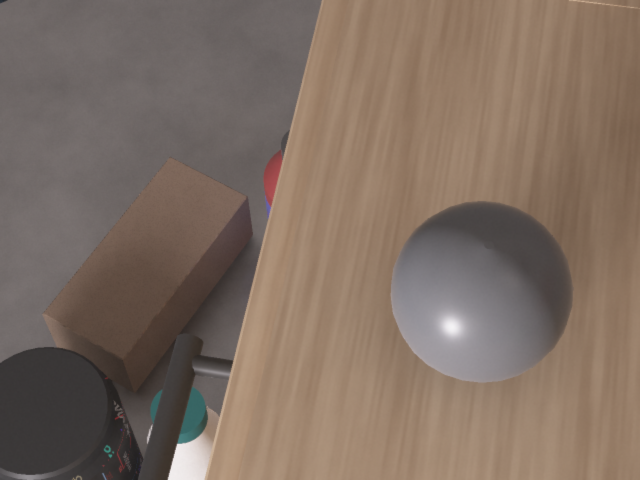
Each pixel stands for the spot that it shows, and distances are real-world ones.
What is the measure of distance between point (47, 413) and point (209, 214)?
0.667 feet

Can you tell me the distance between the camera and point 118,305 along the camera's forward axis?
2.720 ft

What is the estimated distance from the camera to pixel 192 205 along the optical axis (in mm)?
867

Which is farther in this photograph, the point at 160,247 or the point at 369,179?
the point at 160,247

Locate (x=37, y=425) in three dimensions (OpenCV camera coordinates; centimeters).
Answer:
(-15.6, 10.3, 71.0)

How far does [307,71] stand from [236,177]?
1.470ft

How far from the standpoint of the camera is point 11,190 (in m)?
0.940

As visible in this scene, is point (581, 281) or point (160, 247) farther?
point (160, 247)

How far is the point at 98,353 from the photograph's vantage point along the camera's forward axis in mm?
827

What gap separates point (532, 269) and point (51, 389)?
1.346 ft

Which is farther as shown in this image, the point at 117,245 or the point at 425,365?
the point at 117,245

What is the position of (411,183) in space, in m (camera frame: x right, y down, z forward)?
(0.033, -0.020, 0.459)

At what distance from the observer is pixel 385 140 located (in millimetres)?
469

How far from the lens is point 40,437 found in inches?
27.80

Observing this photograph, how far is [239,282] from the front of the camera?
89.4cm

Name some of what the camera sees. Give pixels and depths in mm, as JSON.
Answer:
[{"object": "ball", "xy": [481, 291], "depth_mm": 375}]

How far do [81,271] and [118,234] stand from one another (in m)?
0.036

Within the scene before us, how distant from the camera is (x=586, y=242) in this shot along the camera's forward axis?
0.445 metres
